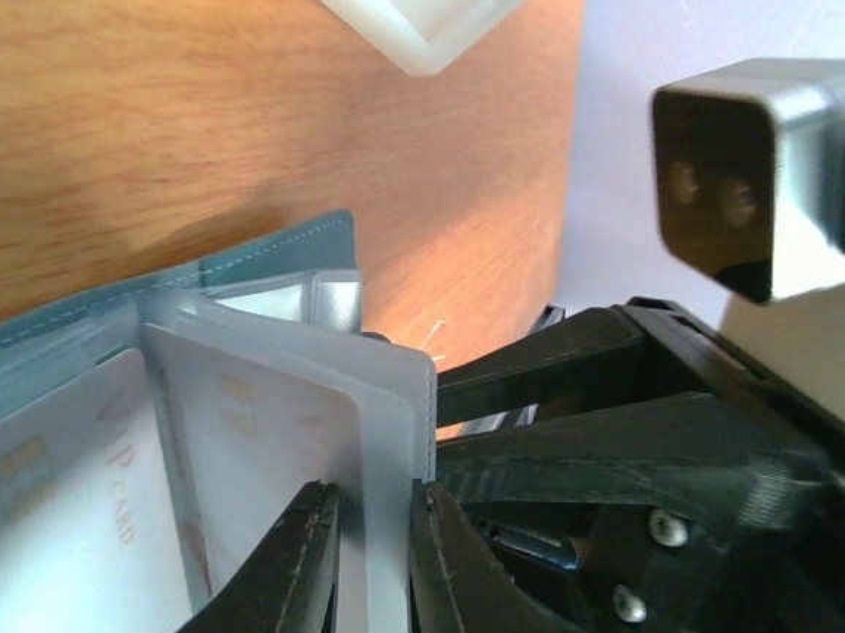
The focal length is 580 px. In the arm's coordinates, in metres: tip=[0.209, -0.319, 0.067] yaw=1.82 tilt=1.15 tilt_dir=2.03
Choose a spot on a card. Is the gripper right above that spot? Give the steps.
Card: pixel (43, 560)
Going straight down, the gripper lands at: (373, 513)
Offset right in the picture ≈ -0.025 m
Offset up in the picture ≈ -0.009 m
Picture right, in the arm's axes = (cos(yaw), sin(yaw)) = (cos(1.82), sin(1.82)) = (-0.247, 0.969)
Picture up, in the arm's axes = (-sin(yaw), cos(yaw)) = (-0.969, -0.247)
Move = offset right * picture right + offset up * picture up = -0.025 * (-0.247, 0.969) + (-0.009) * (-0.969, -0.247) = (0.015, -0.022) m
New position = tip + move = (0.209, -0.319) + (0.015, -0.022) = (0.224, -0.341) m
Length of the move = sqrt(0.015^2 + (-0.022)^2) = 0.027 m
Lined up (within 0.02 m)? 0.027 >= 0.02, so no
